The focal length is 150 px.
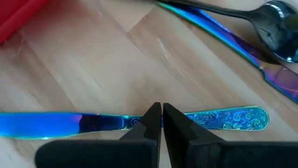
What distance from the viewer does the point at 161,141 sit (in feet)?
0.40

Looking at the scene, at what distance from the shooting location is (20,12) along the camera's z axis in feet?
0.37

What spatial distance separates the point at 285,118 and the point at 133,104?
0.420 feet

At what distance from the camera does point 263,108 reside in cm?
12.4

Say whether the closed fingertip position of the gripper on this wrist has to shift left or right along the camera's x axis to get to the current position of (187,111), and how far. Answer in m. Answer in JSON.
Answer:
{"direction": "right", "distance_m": 0.022}

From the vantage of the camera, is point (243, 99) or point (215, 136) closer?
point (215, 136)

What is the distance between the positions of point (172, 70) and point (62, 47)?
94mm

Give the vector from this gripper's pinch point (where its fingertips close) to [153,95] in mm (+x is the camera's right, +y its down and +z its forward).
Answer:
(-6, -9, 15)

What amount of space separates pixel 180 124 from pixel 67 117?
92 mm

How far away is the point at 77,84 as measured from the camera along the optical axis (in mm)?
123

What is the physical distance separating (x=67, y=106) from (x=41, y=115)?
2.0cm

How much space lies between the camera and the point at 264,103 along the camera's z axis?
127 mm

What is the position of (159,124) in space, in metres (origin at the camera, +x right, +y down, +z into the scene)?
(0.006, 0.020, 0.073)

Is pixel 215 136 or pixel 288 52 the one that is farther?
pixel 288 52

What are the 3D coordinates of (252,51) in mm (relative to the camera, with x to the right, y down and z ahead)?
(90, -27, 130)

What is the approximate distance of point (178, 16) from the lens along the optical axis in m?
0.13

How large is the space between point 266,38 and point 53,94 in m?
0.18

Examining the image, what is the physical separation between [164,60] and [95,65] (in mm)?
57

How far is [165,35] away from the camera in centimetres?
13.0

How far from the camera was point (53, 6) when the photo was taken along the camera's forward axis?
0.13 metres

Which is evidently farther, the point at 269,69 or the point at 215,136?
the point at 269,69

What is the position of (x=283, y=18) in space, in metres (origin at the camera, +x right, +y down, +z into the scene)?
(0.109, -0.052, 0.121)

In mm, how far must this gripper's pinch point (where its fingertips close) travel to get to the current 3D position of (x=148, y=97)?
19

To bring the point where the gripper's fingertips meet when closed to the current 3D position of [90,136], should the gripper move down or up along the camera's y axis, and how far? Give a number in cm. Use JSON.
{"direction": "down", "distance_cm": 2.4}

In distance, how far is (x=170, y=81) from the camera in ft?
0.41
